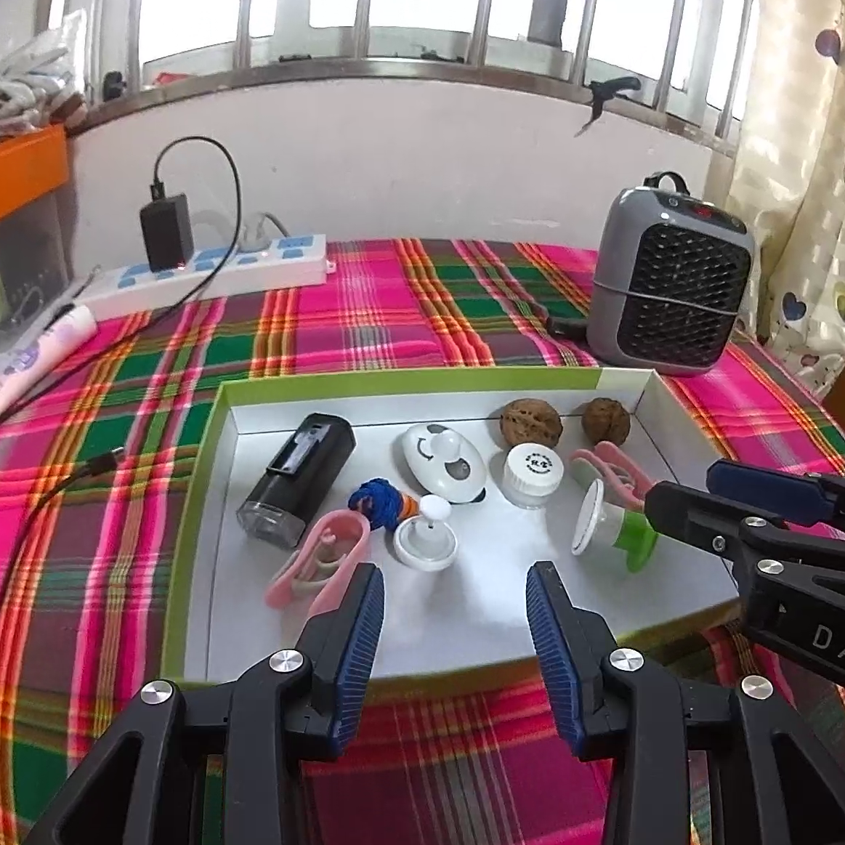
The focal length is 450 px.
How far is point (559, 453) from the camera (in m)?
0.23
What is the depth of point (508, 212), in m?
0.52
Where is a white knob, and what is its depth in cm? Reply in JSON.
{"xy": [426, 541], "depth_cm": 17.6}
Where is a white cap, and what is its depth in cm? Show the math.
Pixel: (532, 474)
Opposite edges: (520, 508), (542, 444)
Size in the image = sqrt((542 - 520)^2 + (508 - 444)^2) = 68 px
Real size ≈ 3.1 cm
Distance from the camera = focal length * real size / size in the image = 450 * 3.1 / 68 = 20.5 cm
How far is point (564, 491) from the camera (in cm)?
21.5
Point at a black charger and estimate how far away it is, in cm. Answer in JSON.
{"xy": [166, 233], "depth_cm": 29.4}
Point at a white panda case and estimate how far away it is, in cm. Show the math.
Pixel: (444, 461)
Opposite edges: (414, 424), (475, 501)
Size in the image = sqrt((475 - 414)^2 + (501 - 424)^2) = 98 px
Real size ≈ 4.4 cm
Distance from the camera = focal length * real size / size in the image = 450 * 4.4 / 98 = 20.2 cm
